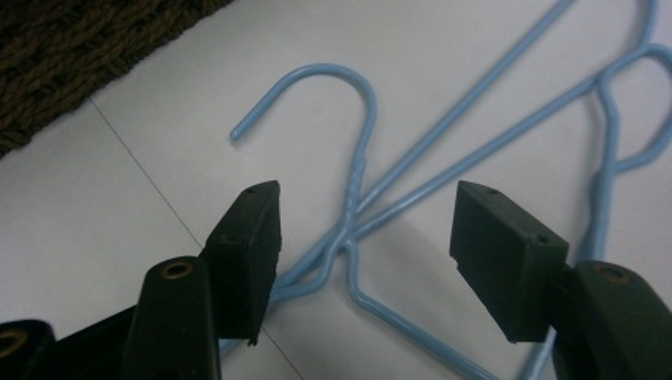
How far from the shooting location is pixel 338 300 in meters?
0.132

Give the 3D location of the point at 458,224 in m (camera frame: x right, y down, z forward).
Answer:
(0.033, 0.009, 0.091)

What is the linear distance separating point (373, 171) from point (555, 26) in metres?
0.114

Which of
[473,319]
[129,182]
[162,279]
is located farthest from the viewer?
[129,182]

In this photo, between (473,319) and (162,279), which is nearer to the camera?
(162,279)

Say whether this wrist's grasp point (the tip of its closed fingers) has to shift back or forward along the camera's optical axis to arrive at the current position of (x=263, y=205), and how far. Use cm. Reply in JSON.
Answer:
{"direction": "back", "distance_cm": 2.7}

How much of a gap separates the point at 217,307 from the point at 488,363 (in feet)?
0.336

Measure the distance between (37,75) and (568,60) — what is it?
227 millimetres

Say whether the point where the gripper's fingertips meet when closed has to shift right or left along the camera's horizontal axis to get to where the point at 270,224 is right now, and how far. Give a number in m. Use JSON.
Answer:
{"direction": "left", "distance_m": 0.025}

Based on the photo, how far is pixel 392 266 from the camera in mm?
135

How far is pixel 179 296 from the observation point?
0.196 ft

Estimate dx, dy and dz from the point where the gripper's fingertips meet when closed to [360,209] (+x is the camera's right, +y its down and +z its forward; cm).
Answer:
(0.1, 0.2, 2.8)

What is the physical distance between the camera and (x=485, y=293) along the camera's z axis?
80 mm

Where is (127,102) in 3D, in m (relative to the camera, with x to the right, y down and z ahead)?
(-0.096, -0.041, 0.159)

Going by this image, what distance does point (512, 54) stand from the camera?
15.5 cm

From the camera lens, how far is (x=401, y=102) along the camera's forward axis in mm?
154

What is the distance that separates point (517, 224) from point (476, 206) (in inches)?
0.46

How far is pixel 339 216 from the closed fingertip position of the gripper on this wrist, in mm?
30

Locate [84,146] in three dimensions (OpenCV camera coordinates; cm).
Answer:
(-11.3, -1.9, 15.4)

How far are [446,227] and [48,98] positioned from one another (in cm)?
17.4

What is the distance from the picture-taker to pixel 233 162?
5.87 inches

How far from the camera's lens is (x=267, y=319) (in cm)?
13.1

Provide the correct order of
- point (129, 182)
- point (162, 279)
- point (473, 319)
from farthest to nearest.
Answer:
point (129, 182) > point (473, 319) > point (162, 279)

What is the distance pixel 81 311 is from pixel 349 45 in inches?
6.31

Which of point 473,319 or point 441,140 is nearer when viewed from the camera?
point 473,319

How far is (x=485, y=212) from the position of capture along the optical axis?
7.9 cm

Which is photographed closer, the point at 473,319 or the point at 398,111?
the point at 473,319
